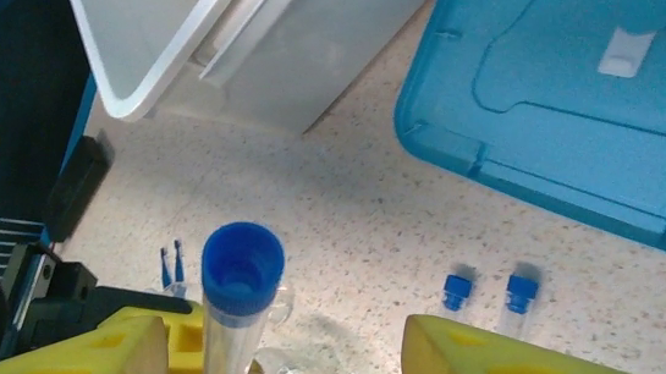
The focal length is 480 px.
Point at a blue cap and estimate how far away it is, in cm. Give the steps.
Position in the image: (243, 260)
Opposite edges: (243, 223), (243, 315)
Span in the image = 315 - 223 = 92 px
True span ≈ 1.7 cm
Distance = focal length * true span / span in the image = 480 * 1.7 / 92 = 8.9 cm
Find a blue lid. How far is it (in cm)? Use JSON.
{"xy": [528, 98], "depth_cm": 29.9}
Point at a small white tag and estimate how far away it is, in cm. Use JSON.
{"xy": [626, 51], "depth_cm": 26.7}
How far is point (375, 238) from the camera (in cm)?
35.5
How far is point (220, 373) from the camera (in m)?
0.129
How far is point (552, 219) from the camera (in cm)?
27.9
